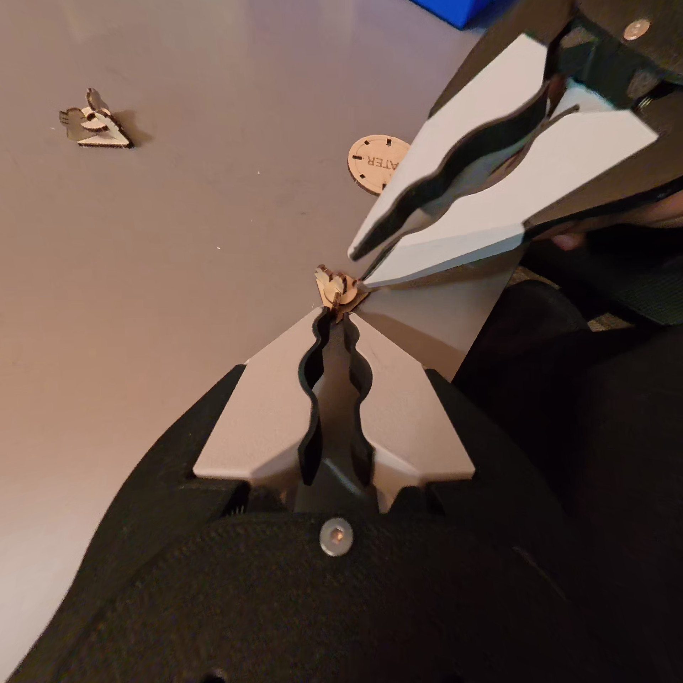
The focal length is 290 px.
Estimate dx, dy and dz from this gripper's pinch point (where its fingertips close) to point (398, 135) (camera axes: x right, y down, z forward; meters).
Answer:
(0.041, -0.134, 0.054)

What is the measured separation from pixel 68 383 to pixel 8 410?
0.076ft

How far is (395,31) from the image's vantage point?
245 mm

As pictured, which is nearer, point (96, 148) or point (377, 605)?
point (377, 605)

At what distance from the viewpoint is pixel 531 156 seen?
0.331 feet

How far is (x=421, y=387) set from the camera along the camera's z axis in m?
0.09

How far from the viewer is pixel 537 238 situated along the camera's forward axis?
12.3cm

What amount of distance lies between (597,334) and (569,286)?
0.389ft

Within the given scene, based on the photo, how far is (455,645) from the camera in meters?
0.04

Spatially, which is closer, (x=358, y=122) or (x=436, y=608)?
(x=436, y=608)

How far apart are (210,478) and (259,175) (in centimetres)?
17.9

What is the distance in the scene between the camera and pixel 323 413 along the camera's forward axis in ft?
0.46

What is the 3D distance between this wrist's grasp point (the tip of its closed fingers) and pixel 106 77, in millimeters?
222

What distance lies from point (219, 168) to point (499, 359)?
0.697ft

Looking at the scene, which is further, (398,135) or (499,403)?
(398,135)

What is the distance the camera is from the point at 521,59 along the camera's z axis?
10.5cm

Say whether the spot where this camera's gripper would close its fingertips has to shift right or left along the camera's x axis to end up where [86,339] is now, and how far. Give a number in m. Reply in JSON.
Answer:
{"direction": "left", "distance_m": 0.121}

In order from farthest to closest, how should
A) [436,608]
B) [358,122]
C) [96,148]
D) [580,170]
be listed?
1. [358,122]
2. [96,148]
3. [580,170]
4. [436,608]

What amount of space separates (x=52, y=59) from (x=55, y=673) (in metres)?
0.31

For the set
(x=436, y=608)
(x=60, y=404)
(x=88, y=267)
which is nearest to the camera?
(x=436, y=608)

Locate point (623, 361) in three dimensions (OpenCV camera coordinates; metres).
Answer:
(0.162, 0.012, 0.165)

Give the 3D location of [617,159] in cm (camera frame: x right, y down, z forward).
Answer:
(8.7, -5.7, 9.0)

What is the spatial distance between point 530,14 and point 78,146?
0.23m

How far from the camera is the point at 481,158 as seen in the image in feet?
0.41

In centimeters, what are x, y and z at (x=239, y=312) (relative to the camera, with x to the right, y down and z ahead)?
(-5.3, -1.5, 15.0)

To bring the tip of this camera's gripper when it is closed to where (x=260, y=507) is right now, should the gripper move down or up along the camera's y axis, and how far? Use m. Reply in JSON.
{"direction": "down", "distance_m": 0.048}

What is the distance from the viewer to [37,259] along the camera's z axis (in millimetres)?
145
